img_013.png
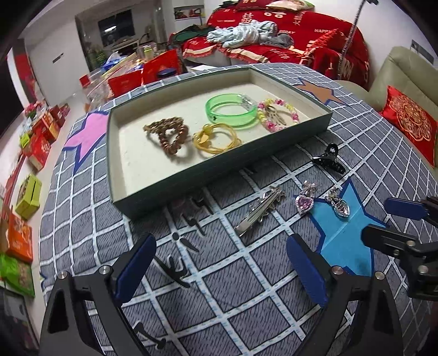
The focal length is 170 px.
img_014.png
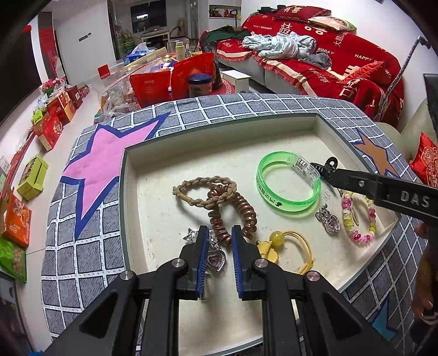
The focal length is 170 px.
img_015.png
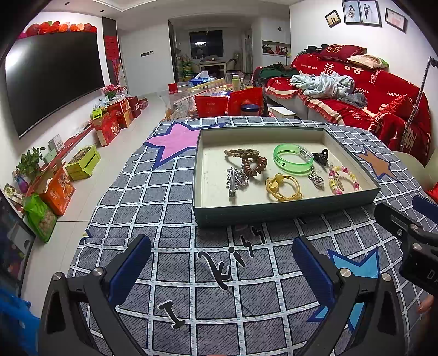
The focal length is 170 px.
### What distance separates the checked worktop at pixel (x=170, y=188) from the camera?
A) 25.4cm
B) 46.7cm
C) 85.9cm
A) 25.4cm

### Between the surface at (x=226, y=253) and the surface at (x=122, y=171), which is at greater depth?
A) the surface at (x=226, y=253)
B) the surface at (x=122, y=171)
B) the surface at (x=122, y=171)

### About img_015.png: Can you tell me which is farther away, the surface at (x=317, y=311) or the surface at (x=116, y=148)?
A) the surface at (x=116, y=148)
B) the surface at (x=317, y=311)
A) the surface at (x=116, y=148)

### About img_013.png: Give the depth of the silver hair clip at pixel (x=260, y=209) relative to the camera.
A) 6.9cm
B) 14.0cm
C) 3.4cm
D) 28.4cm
B) 14.0cm

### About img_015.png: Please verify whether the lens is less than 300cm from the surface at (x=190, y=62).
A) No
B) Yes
A) No

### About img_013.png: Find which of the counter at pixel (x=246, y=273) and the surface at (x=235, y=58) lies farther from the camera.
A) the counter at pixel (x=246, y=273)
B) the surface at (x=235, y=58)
B) the surface at (x=235, y=58)

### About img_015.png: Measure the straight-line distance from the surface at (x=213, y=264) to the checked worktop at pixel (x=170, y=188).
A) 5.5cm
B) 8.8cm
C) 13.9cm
C) 13.9cm

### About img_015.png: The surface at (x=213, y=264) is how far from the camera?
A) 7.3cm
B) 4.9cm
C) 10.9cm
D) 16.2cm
D) 16.2cm

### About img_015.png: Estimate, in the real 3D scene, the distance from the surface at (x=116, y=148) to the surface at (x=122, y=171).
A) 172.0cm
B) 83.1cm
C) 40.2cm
A) 172.0cm

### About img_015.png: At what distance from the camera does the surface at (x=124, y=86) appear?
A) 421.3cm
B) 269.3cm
B) 269.3cm

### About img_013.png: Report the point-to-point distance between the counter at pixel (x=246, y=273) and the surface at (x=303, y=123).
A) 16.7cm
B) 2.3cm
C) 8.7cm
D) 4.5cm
A) 16.7cm

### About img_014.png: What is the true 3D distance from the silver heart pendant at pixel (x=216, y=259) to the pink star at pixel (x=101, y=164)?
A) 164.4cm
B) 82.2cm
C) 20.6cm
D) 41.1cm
C) 20.6cm

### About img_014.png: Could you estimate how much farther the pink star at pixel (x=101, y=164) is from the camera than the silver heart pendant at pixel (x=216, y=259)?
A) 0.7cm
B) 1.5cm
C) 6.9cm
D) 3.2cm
C) 6.9cm

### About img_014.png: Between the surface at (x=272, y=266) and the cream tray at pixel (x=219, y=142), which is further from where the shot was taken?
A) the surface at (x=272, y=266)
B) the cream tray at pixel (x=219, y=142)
B) the cream tray at pixel (x=219, y=142)

